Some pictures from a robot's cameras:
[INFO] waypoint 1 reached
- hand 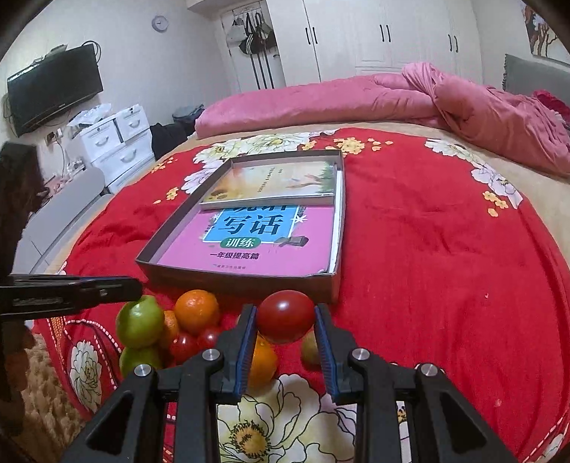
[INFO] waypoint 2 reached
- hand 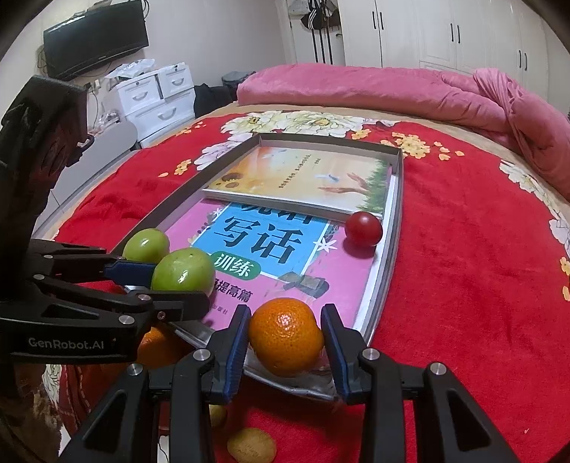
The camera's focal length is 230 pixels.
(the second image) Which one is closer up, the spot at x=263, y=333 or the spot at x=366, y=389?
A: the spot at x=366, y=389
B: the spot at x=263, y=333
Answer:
A
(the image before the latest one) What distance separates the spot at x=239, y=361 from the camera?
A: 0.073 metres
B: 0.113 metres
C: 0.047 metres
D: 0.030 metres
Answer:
A
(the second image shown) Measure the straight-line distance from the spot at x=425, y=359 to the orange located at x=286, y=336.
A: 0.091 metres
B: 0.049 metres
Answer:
A
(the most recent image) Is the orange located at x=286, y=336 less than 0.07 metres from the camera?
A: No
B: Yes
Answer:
A
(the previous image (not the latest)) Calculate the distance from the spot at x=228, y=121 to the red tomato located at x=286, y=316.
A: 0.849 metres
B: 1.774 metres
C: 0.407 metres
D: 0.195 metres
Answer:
A
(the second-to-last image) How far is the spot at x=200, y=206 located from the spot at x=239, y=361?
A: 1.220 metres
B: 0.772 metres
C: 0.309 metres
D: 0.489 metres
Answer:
C
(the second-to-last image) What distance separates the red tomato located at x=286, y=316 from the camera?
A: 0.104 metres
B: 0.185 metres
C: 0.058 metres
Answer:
A
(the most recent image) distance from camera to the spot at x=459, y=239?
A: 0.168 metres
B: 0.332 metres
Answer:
A
